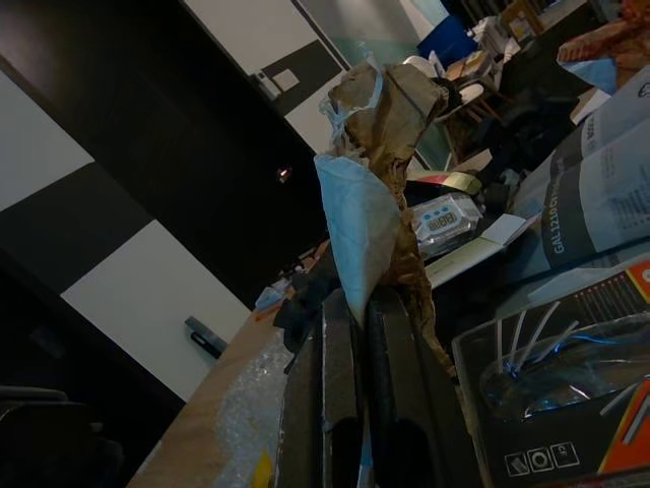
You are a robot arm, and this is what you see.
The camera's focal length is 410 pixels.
Is pixel x=558, y=408 set back farther from the camera than pixel x=427, y=299? Answer yes or no. Yes
Pixel x=469, y=198 or pixel x=591, y=275: which one is farther away from the camera? It's pixel x=469, y=198.
Judging from the image, how far is pixel x=558, y=408 from pixel x=488, y=236? Around 0.153 meters, point to point.
